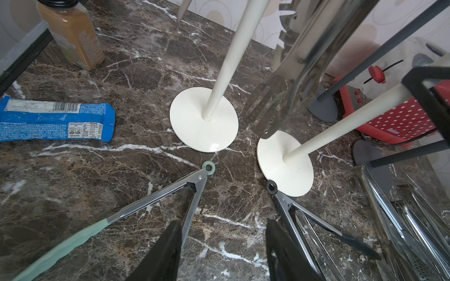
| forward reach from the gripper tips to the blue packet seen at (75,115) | 6.1 inches. |
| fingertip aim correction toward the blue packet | Left: 8.4 inches; up: 0.6 inches. |
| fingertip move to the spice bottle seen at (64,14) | Left: 8.1 inches; up: 5.2 inches; forward: 7.5 inches. |
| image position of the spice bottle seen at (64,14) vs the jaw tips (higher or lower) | Higher. |
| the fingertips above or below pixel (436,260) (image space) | Above. |
